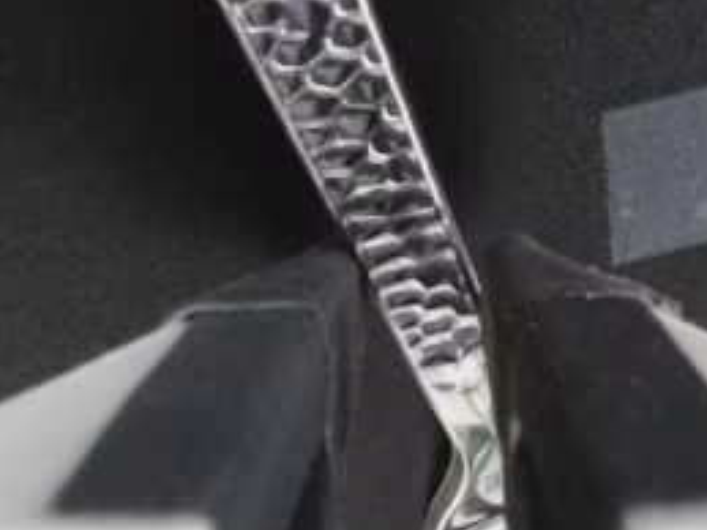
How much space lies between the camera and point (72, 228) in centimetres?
14.1

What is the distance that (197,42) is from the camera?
0.436 ft

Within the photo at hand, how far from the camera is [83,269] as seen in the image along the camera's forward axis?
0.470 feet

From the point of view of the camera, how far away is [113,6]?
5.11 inches

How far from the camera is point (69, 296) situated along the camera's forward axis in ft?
0.474

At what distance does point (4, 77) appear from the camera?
132 mm

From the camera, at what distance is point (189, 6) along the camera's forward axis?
13.1 centimetres

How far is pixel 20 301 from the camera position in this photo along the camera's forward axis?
0.473 feet
